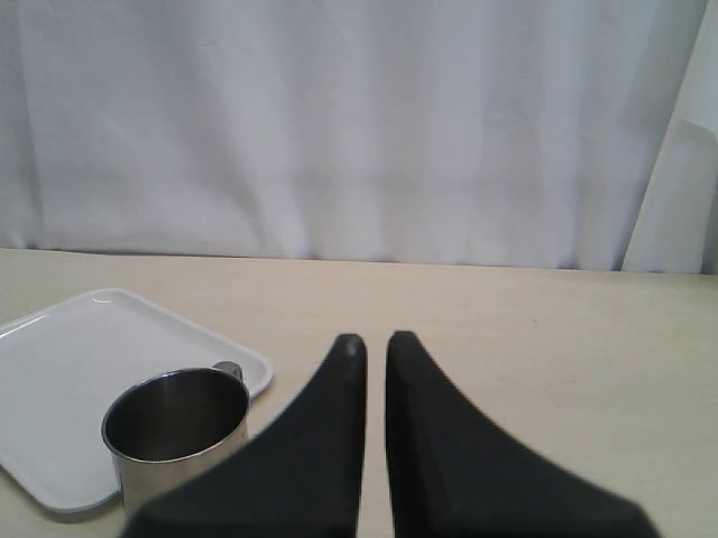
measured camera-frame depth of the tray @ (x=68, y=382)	48 cm
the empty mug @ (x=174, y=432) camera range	38 cm
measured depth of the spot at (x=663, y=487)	40 cm
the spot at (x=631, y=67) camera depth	62 cm
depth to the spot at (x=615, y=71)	62 cm
